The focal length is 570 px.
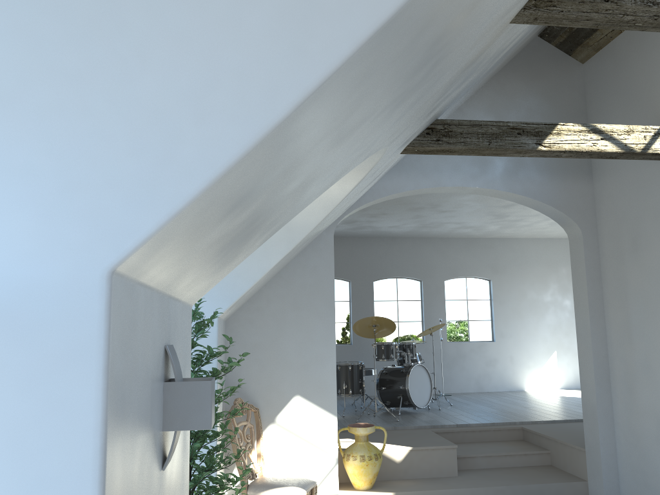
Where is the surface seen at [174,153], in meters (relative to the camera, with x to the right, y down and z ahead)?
(-0.27, -0.16, 0.98)

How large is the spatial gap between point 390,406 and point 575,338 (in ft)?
15.7

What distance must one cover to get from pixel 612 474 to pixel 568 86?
12.9 ft

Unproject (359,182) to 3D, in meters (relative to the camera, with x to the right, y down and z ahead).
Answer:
(0.20, -0.43, 3.78)

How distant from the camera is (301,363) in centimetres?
528

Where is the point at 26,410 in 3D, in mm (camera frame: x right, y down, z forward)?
(-482, 259, 909)

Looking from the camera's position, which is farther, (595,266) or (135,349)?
(595,266)

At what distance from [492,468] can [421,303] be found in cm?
477

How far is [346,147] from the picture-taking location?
6.24ft

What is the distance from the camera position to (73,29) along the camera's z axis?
0.93 metres

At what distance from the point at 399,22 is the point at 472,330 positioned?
1047 centimetres

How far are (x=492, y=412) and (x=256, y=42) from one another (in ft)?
26.3

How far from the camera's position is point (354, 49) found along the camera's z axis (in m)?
1.00

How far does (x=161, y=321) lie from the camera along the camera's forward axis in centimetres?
149

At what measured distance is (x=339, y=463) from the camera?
19.4 feet

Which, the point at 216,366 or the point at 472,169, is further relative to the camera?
the point at 472,169

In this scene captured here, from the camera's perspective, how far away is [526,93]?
600 cm

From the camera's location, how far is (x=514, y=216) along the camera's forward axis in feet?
29.9

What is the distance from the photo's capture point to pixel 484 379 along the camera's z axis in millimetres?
10776

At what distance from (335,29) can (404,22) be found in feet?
0.59

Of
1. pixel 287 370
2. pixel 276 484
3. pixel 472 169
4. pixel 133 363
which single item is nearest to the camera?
pixel 133 363

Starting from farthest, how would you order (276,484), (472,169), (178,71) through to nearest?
1. (472,169)
2. (276,484)
3. (178,71)

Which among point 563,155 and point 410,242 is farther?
point 410,242
